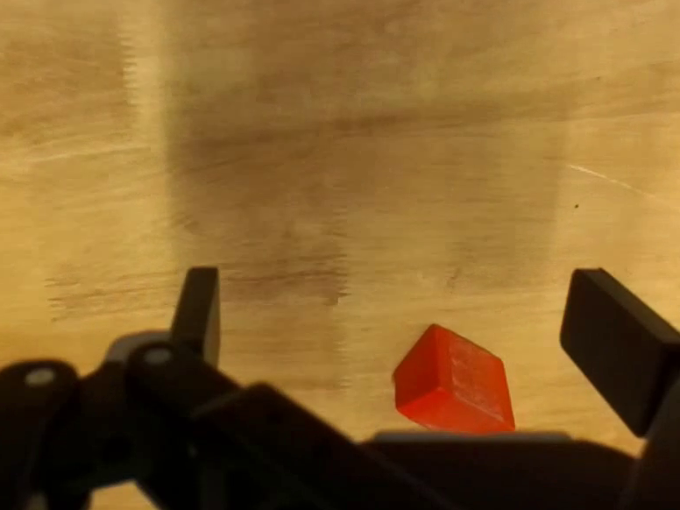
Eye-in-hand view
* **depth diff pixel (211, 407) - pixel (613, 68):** -17.6 cm
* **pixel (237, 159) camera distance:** 26.7 cm
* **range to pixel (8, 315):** 28.1 cm
